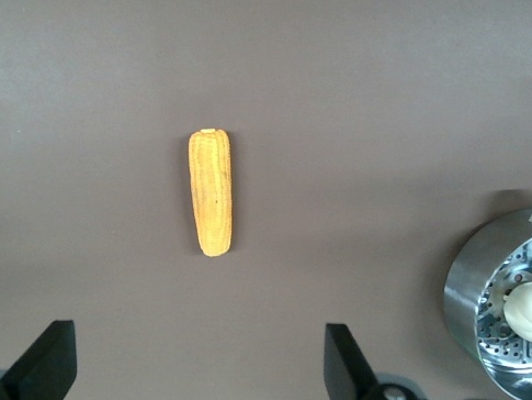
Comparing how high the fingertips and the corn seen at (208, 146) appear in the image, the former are lower.
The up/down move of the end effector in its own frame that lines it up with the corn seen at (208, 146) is 5.8 centimetres up.
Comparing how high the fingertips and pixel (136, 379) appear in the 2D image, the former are higher.
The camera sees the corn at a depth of 49.4 centimetres.
